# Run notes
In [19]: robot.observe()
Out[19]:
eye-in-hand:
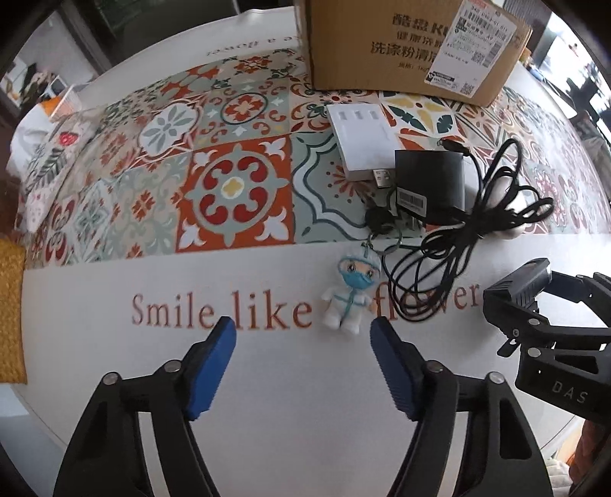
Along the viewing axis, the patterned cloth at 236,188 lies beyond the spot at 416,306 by 1.1 inches.
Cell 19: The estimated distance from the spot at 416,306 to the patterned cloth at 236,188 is 6.4 inches.
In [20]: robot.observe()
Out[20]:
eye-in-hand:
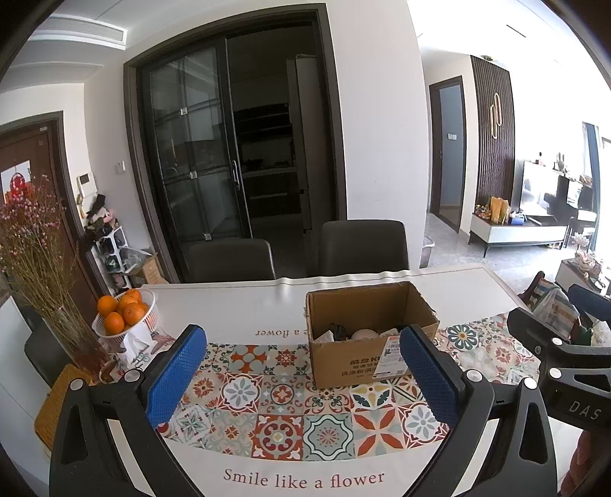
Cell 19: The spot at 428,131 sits 7.2 inches from the camera.
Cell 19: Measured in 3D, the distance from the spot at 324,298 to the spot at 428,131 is 7.5 inches.
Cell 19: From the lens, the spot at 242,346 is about 5.8 inches away.
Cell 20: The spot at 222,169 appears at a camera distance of 62.0 inches.
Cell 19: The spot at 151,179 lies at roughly 7.3 inches from the camera.
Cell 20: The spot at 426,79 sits 98.8 inches from the camera.
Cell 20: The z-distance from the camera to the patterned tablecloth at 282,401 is 16.8 inches.
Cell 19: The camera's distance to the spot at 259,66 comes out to 8.7 inches.
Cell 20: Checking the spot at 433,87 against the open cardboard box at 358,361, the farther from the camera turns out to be the spot at 433,87.
